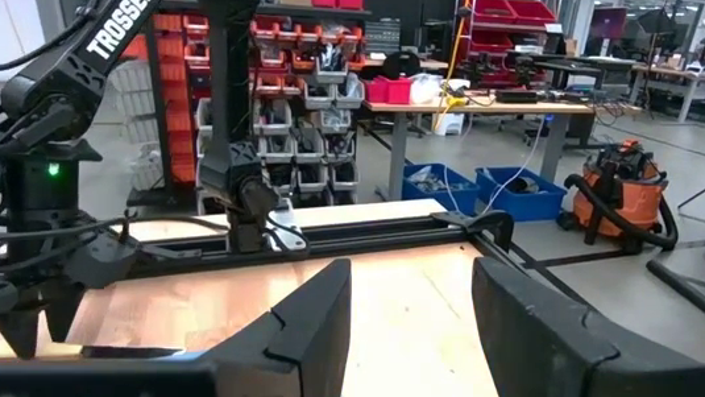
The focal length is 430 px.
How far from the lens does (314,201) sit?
2380 mm

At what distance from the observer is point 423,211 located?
80.3cm

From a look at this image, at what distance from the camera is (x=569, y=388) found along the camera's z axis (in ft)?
0.202

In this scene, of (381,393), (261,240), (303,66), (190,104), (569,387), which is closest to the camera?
(569,387)

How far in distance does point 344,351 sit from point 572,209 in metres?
2.986

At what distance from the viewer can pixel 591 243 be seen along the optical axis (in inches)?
98.02

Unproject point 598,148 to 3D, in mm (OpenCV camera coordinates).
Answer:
(2443, -496, 4080)

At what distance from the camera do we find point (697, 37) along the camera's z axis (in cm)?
470.8

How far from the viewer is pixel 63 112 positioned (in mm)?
392

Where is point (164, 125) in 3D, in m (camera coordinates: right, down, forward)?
(-1.050, -0.405, 2.407)

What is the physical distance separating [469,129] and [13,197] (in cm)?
469.9

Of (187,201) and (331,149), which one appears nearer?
(331,149)

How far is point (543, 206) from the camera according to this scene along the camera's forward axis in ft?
8.950

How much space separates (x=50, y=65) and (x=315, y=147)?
1887 mm

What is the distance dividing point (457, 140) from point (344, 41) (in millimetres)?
2467

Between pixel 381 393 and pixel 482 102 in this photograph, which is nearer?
pixel 381 393

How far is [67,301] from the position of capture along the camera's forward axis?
447 mm

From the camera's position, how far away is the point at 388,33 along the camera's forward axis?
181.59 inches

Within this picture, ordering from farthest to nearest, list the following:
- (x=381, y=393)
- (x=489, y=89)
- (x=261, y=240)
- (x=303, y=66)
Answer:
(x=489, y=89)
(x=303, y=66)
(x=261, y=240)
(x=381, y=393)

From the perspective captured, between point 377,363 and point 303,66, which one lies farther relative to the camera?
point 303,66

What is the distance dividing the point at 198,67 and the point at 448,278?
2024mm

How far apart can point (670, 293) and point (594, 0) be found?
421.8 centimetres

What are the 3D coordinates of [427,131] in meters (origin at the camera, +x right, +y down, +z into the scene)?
(0.825, -0.733, 4.609)
